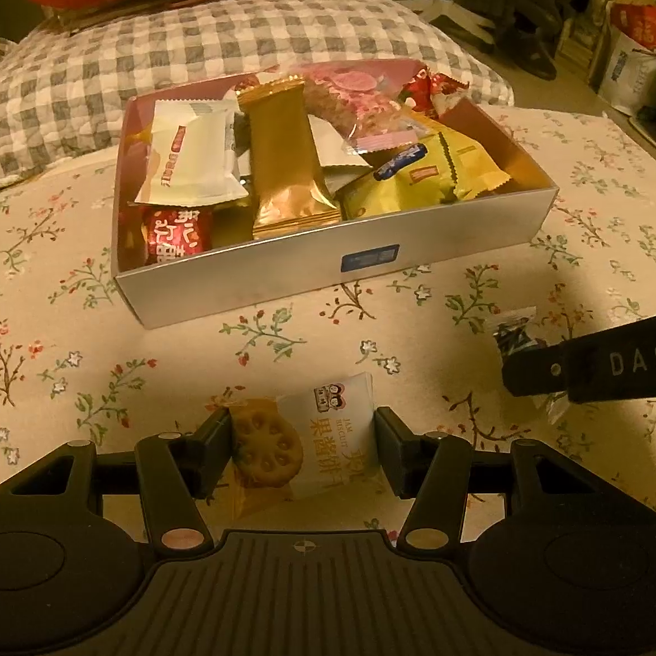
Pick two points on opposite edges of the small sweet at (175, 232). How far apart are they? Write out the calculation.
Physical size ≈ 3.5 cm
Edge pixels: (143, 237), (211, 228)
Size in pixels = √((211 - 143)² + (237 - 228)²) = 69 px
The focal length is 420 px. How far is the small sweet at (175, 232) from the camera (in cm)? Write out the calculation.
Distance from the camera = focal length × physical size / size in pixels = 420 × 3.5 / 69 = 21.3 cm
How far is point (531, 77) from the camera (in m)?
1.19
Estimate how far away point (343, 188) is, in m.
0.23
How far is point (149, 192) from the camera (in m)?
0.20
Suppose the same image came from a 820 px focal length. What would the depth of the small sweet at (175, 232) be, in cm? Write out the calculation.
Distance from the camera = focal length × physical size / size in pixels = 820 × 3.5 / 69 = 41.6 cm
